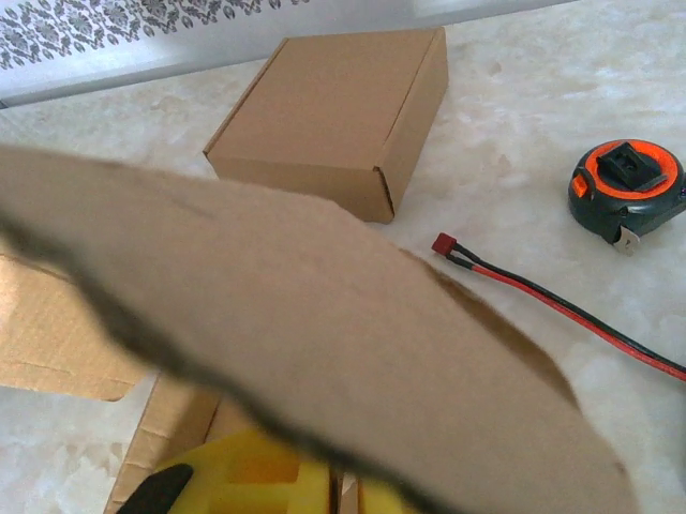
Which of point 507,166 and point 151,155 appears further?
point 151,155

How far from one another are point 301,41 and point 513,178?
0.228 meters

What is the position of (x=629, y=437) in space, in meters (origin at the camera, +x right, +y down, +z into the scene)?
(0.135, 0.083, 0.196)

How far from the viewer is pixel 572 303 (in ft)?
0.777

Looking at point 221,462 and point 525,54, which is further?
point 525,54

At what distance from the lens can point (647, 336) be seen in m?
0.217

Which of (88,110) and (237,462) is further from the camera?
(88,110)

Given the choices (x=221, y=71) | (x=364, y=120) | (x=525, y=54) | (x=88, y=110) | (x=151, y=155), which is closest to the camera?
(x=364, y=120)

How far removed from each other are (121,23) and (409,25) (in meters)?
0.357

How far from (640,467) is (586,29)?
34.5 cm

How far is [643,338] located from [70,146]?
0.601 m

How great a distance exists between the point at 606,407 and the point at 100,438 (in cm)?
30.3

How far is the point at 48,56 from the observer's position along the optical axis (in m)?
0.584

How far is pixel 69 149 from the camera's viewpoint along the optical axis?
1.665ft

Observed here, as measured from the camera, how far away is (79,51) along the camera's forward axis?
0.568 metres

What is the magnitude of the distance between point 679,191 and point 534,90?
154 millimetres

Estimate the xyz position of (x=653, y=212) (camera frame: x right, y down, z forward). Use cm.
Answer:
(16.6, -2.6, 22.3)

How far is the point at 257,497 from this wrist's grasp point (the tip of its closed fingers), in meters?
0.037

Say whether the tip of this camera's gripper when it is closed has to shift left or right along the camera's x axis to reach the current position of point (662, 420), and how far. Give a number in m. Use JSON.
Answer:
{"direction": "right", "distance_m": 0.150}

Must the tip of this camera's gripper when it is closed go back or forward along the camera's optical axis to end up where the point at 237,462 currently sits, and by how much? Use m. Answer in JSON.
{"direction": "back", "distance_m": 0.026}

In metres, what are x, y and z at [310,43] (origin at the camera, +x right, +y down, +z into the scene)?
(-0.029, -0.195, 0.373)

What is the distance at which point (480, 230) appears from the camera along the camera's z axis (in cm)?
28.0

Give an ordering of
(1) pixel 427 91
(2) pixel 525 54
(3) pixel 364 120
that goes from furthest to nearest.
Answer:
(2) pixel 525 54 → (1) pixel 427 91 → (3) pixel 364 120

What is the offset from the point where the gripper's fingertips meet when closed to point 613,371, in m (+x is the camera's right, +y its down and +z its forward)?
(0.137, 0.021, 0.120)

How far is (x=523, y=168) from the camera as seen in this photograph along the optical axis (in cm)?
29.7

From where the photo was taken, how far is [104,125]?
51.4cm

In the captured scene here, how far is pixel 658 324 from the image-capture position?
21.9 cm
